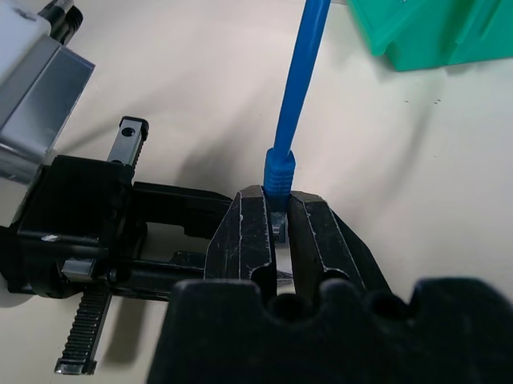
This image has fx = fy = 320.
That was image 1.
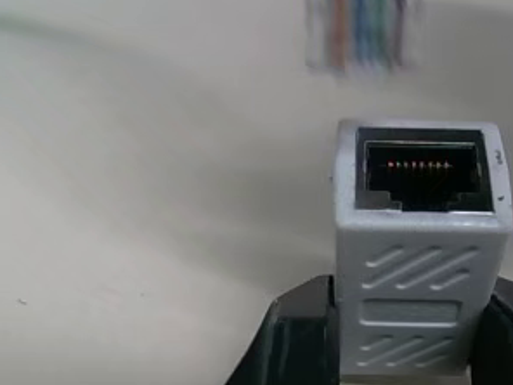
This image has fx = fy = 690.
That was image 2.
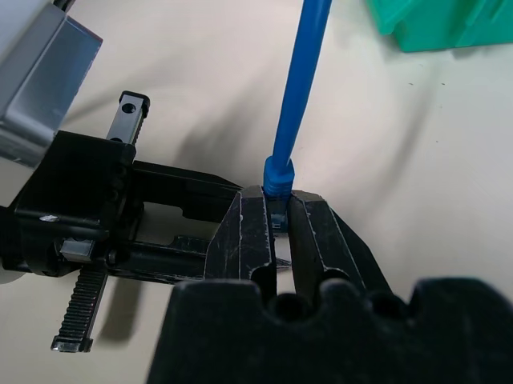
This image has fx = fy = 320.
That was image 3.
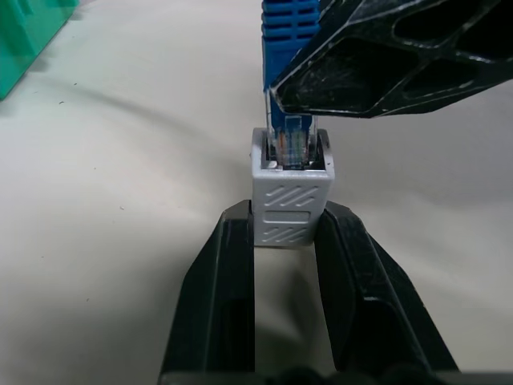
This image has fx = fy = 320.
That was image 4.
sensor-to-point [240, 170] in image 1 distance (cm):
16.8
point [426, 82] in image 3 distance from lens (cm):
18.6
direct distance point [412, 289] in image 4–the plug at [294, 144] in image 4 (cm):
4.1
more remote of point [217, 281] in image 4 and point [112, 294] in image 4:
point [112, 294] in image 4
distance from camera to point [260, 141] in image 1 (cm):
17.8
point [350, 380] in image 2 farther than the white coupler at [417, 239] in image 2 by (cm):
2.2
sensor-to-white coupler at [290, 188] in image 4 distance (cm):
7.9
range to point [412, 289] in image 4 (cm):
6.3
